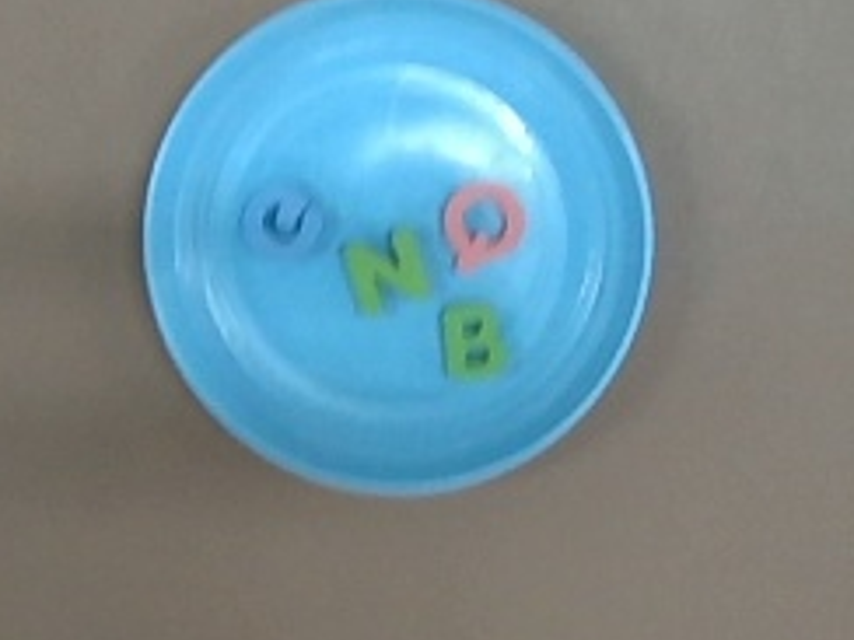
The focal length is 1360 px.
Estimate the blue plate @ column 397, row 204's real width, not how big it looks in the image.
7.8 in.

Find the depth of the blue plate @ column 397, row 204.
21.4 in.

